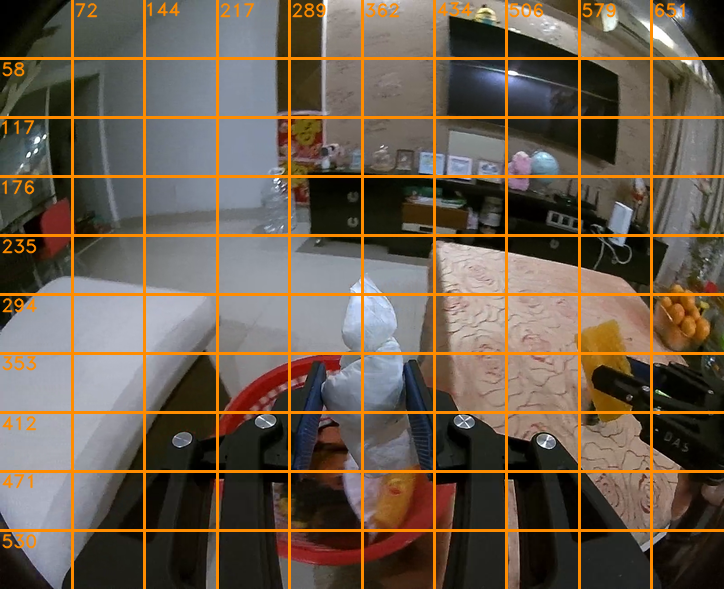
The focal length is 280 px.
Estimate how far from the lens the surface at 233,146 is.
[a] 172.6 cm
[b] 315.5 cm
[a]
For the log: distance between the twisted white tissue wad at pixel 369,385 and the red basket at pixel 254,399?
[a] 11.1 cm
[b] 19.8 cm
[b]
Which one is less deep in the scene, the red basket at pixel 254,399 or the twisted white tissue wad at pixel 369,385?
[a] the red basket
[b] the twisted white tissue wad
[b]
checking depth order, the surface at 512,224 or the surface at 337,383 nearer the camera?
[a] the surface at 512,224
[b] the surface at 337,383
[b]
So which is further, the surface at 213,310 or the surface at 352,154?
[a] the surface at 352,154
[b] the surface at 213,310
[a]
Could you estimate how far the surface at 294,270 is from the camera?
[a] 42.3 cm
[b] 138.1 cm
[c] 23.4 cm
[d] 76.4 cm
[b]
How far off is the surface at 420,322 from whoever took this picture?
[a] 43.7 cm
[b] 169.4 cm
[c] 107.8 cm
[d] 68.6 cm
[c]
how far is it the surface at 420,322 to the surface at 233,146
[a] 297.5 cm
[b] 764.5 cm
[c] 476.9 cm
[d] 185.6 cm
[d]
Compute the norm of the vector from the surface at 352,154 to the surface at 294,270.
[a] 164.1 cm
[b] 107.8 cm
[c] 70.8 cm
[c]
